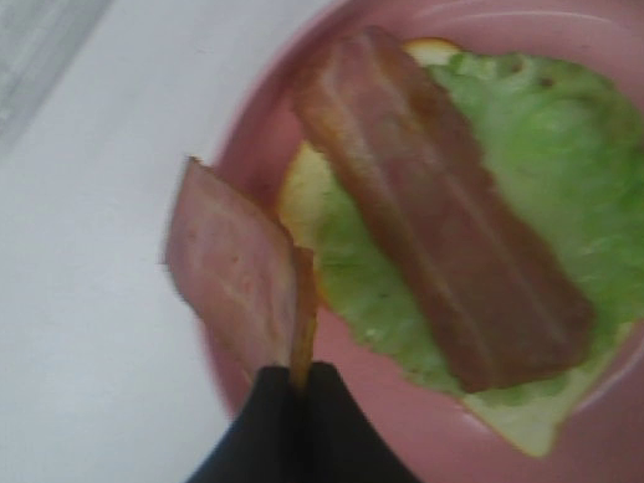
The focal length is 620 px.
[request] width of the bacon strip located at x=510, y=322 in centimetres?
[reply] 4.2 cm.
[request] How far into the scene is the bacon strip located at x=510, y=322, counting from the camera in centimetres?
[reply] 20.4 cm.
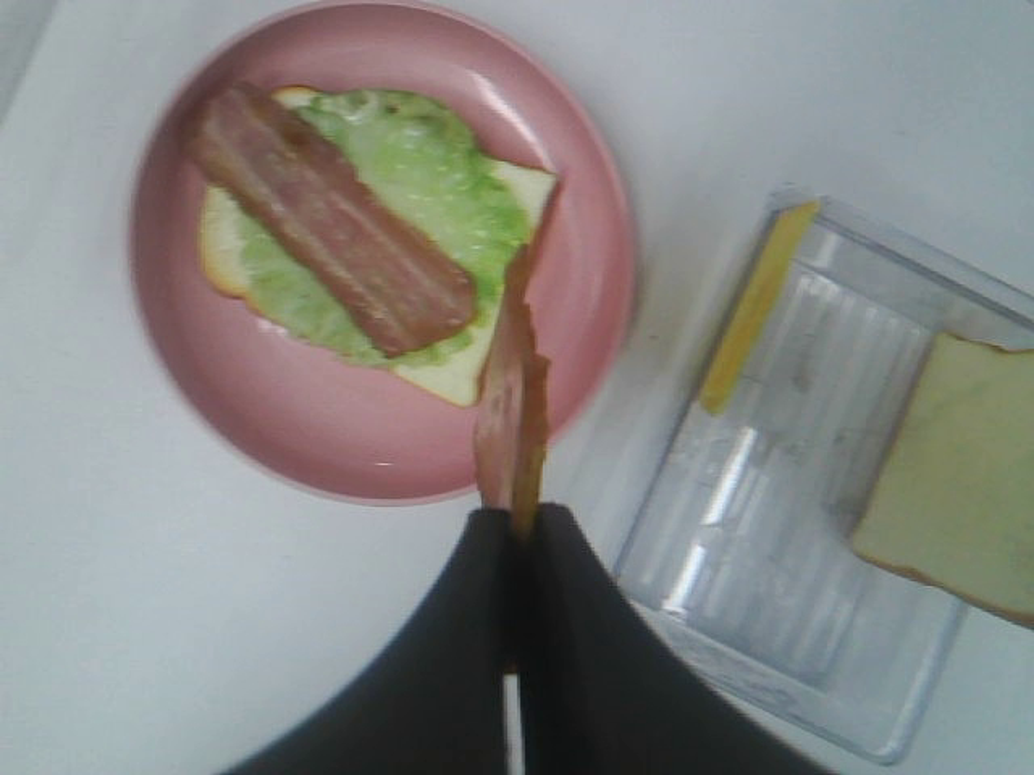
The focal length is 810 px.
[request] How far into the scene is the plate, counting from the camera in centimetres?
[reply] 34.8 cm.
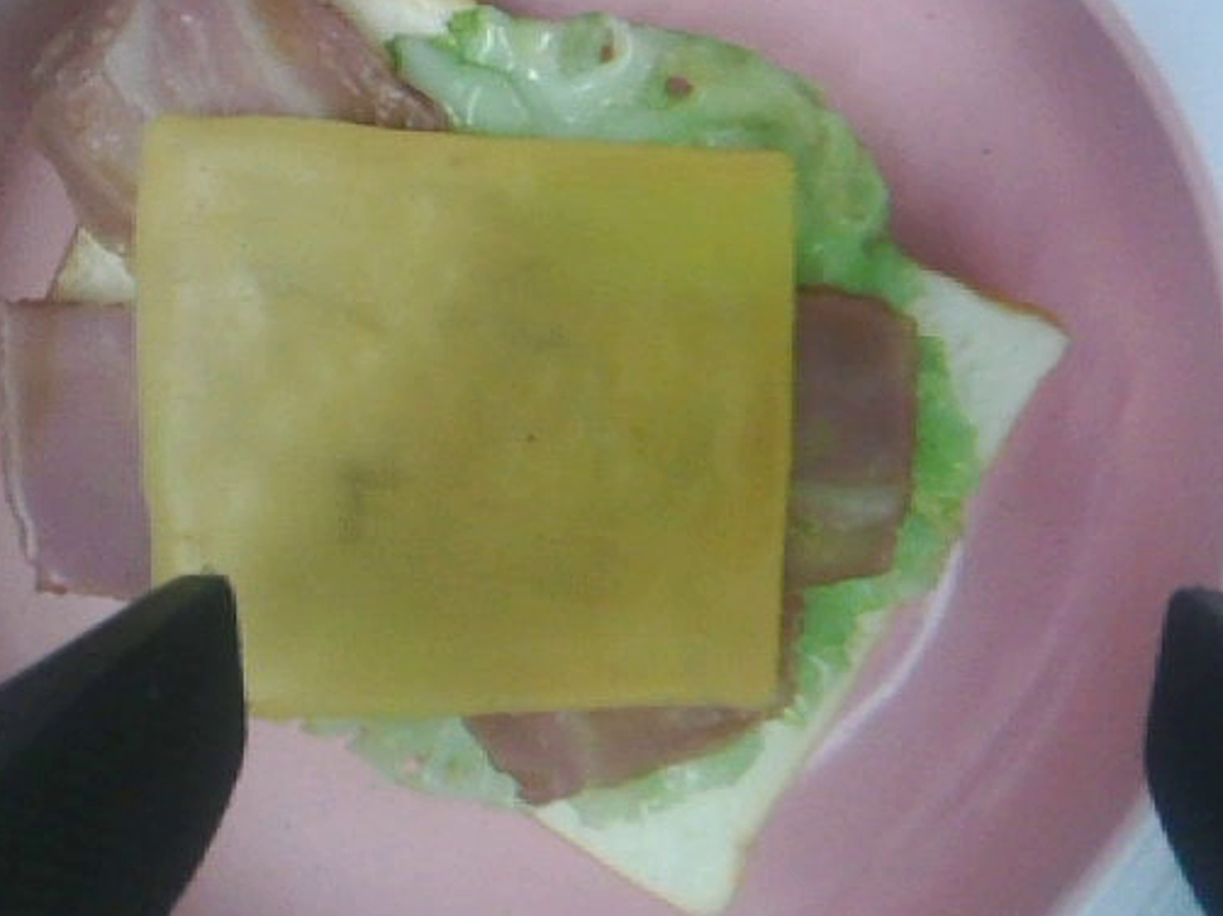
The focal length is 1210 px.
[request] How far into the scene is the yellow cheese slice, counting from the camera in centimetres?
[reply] 15.8 cm.
